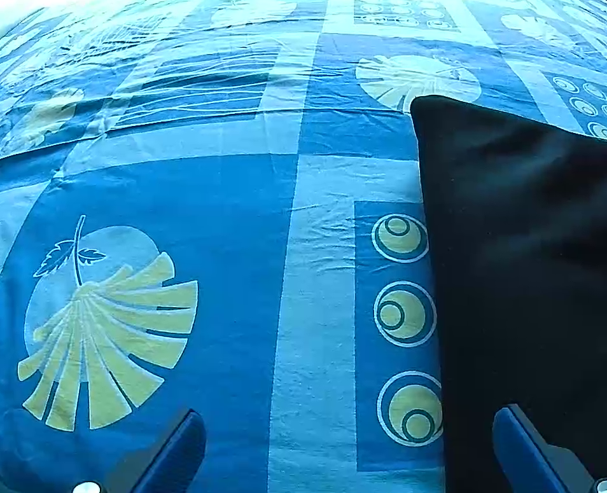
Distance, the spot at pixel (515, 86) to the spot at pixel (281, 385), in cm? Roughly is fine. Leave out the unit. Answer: 37
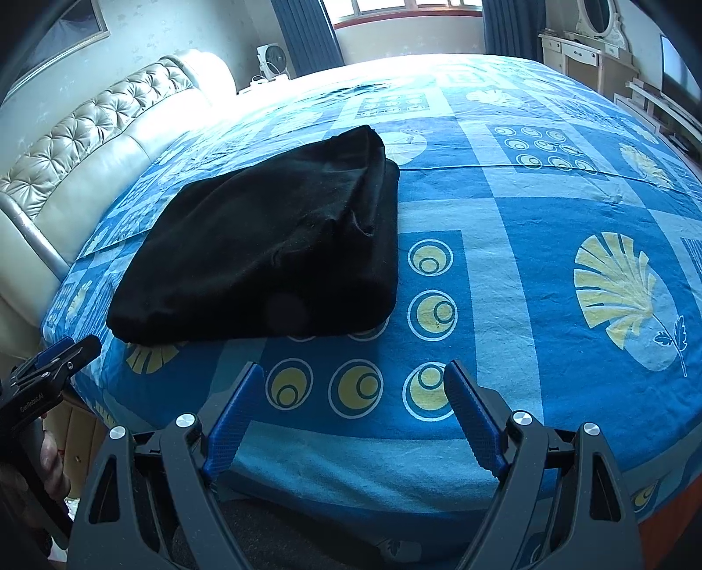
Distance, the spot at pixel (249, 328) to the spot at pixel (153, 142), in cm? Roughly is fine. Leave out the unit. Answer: 132
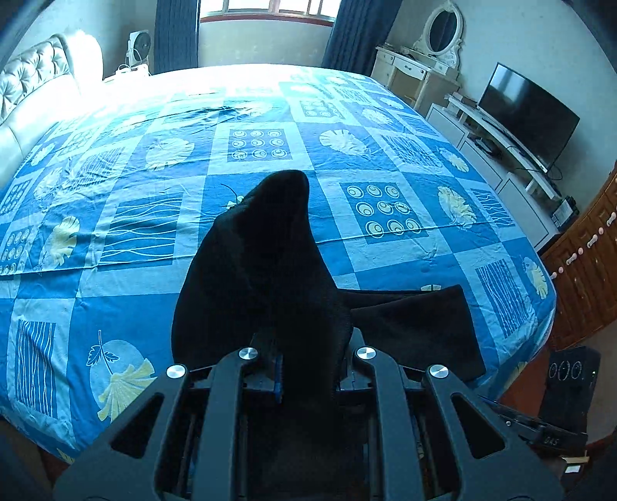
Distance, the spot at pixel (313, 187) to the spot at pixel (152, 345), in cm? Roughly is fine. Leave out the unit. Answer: 38
